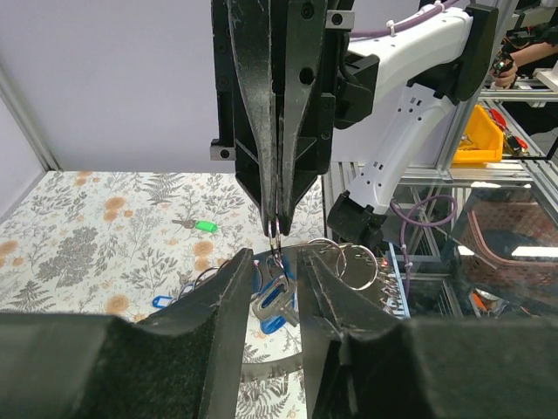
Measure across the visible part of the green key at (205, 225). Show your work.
True size: about 5.1 cm
Edges: (195, 224), (219, 228)
Size in the image = sqrt((219 - 195)^2 + (228 - 224)^2) = 24 px
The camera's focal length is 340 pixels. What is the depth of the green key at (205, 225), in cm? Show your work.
Distance from the camera = focal length * true size / size in the image = 340 * 5.1 / 24 = 72.2 cm
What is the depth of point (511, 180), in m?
0.82
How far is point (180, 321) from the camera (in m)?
0.07
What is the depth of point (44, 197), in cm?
79.8
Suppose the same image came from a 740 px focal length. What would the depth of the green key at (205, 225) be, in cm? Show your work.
Distance from the camera = focal length * true size / size in the image = 740 * 5.1 / 24 = 157.2 cm
